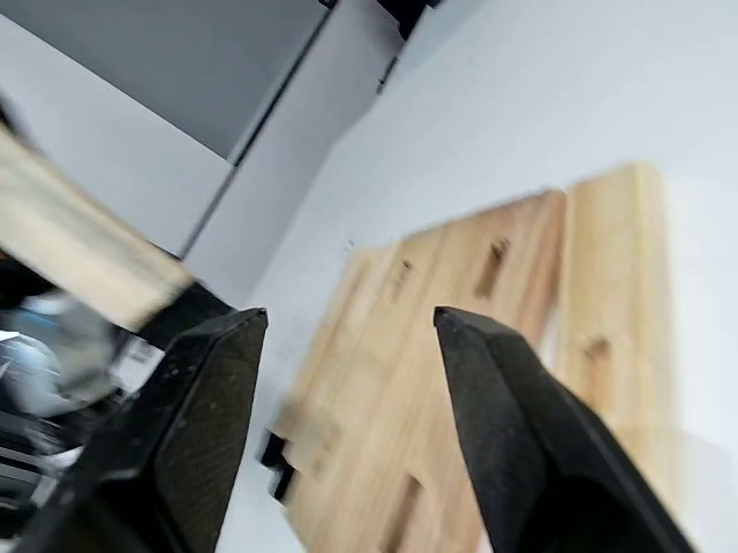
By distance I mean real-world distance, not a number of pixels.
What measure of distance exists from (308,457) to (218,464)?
0.224 metres

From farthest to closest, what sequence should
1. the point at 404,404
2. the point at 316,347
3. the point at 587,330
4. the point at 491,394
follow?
the point at 316,347 → the point at 404,404 → the point at 587,330 → the point at 491,394

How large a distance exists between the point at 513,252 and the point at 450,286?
0.151 feet

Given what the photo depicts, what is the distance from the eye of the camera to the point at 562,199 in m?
0.185

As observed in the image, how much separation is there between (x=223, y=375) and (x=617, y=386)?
13.4 cm

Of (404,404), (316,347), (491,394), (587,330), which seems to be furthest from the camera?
(316,347)

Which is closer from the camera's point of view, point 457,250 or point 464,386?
point 464,386

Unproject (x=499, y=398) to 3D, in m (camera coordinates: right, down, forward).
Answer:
(0.025, 0.019, 0.064)

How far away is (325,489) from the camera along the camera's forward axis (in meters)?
0.232

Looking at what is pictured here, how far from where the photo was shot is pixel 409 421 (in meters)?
0.197

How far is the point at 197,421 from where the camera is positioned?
61mm

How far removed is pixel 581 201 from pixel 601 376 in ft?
0.308

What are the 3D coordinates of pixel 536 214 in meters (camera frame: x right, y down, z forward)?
(0.094, -0.044, 0.192)

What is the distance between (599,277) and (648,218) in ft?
0.107

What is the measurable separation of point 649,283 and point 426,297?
12.7cm

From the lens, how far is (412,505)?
0.167 metres

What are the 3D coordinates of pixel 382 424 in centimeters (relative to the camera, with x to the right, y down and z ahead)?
(1.1, 8.0, 21.6)

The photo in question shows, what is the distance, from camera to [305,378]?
0.359m

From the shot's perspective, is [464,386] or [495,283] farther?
[495,283]

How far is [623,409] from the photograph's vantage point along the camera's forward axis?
123mm

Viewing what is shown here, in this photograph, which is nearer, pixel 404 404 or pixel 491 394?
pixel 491 394

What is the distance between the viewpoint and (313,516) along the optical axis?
230 millimetres

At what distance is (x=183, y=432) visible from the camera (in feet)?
0.187
